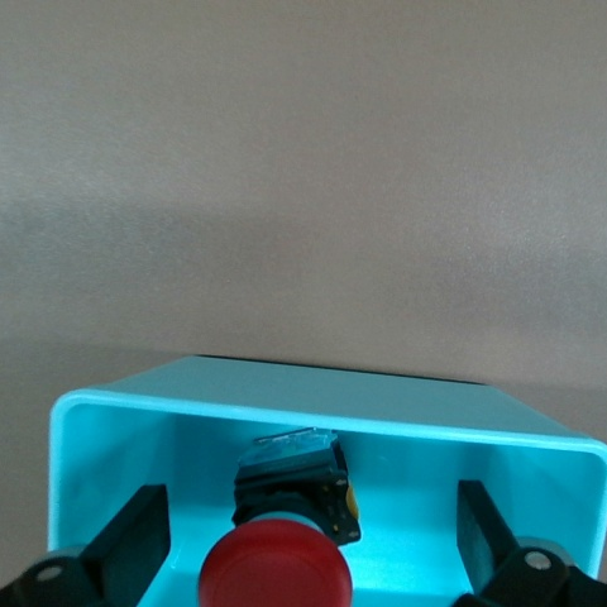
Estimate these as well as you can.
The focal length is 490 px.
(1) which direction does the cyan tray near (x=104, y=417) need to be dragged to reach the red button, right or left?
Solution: right
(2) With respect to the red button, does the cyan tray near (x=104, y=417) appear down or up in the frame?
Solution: up
